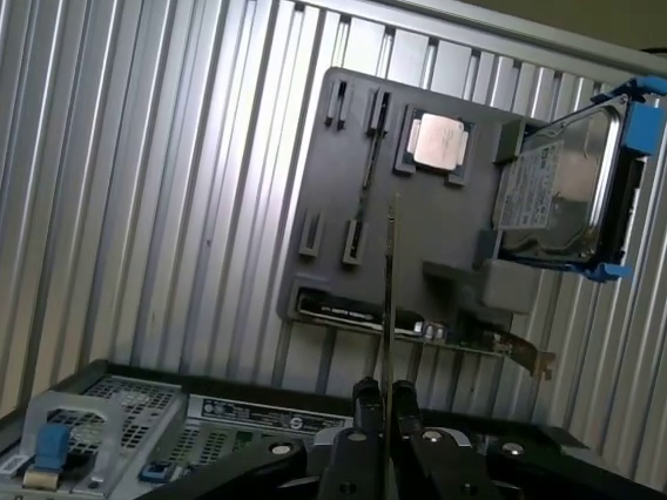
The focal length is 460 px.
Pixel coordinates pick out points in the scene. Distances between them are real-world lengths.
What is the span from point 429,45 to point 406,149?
0.335ft

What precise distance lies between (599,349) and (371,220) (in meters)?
0.251

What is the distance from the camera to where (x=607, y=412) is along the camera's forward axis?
0.426 m

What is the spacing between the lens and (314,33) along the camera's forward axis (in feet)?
1.289

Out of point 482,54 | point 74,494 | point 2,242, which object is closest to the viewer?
point 74,494

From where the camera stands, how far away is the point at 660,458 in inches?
16.99

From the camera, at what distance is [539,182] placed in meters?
0.332

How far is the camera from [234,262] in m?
0.389

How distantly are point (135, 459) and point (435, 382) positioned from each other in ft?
0.831

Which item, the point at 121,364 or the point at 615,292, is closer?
the point at 121,364

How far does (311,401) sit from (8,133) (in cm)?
32.5

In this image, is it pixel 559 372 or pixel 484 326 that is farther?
pixel 559 372

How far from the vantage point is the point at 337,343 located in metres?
0.402

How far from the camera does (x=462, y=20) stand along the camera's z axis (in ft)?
1.334

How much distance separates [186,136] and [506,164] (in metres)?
0.271

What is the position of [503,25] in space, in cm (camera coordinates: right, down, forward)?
(15.0, -19.9, 40.7)

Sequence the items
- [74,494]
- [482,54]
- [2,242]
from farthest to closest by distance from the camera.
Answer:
[482,54], [2,242], [74,494]

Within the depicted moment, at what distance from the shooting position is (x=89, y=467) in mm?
247

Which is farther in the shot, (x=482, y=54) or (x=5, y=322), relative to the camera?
(x=482, y=54)

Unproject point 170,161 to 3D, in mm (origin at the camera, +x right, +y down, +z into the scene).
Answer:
(-133, -72, 383)

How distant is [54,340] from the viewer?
375mm

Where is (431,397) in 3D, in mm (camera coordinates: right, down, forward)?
(89, 133, 411)

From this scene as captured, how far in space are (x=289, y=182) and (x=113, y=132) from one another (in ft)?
0.479
